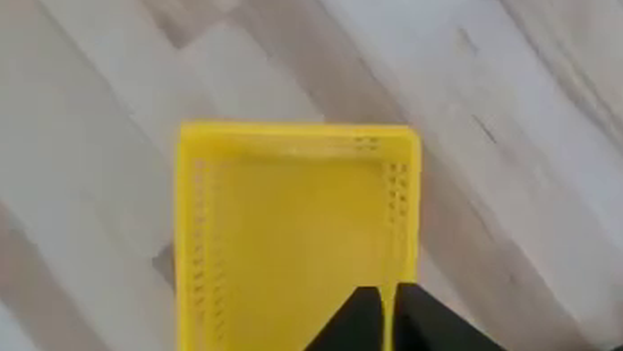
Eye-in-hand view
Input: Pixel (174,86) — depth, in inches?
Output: 12.9 inches
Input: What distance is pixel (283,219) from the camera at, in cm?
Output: 32.7 centimetres
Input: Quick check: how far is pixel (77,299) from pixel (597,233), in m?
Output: 0.302 metres
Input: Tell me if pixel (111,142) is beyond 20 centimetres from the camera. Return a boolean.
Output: true
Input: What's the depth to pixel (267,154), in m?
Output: 0.316 metres
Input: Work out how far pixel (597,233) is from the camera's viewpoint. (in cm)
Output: 31.3 centimetres
